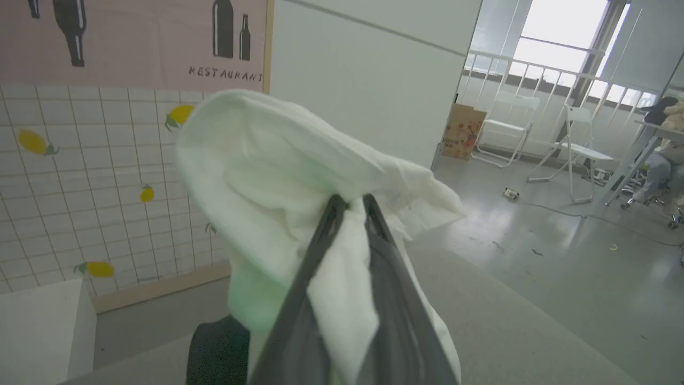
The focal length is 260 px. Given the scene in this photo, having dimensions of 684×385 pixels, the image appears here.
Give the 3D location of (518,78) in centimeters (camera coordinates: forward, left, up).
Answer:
(323.5, -221.9, 131.2)

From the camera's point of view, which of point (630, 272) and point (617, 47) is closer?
point (630, 272)

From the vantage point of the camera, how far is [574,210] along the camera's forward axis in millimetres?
1972

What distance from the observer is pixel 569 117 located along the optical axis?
2.293m

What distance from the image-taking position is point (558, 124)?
10.388ft

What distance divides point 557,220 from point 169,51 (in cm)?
228.5

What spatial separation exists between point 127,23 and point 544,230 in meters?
2.128

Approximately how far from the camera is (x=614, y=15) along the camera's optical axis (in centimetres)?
267.1

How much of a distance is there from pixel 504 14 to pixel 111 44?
397.6 centimetres

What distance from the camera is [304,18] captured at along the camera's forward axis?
2.716ft

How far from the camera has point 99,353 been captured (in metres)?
0.581

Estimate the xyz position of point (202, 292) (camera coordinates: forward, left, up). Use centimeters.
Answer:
(77.5, 41.3, -32.5)

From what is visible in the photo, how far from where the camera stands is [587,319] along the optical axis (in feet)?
3.292

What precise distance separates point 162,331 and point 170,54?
66.3 cm

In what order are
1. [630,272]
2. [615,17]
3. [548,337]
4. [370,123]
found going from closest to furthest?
[548,337]
[370,123]
[630,272]
[615,17]

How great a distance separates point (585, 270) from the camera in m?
1.296

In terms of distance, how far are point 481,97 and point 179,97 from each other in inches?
146.26

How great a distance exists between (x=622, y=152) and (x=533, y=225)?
2410 millimetres

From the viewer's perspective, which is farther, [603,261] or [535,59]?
[535,59]

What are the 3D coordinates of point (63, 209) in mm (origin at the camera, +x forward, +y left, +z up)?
(531, 587, -56)

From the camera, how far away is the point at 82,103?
481mm

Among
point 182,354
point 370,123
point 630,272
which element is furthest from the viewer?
point 630,272

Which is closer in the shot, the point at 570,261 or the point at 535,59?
the point at 570,261
